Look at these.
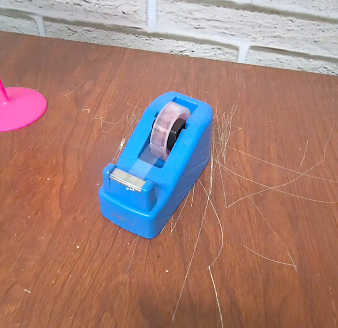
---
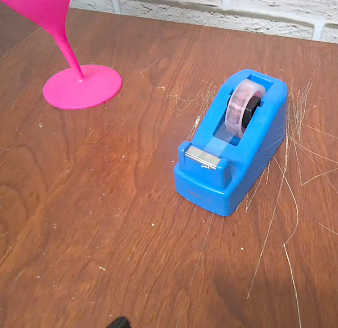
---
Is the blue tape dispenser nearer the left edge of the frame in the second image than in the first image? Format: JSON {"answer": "no"}
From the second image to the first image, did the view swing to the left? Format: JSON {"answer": "no"}
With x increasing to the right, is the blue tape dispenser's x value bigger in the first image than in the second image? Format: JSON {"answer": "no"}
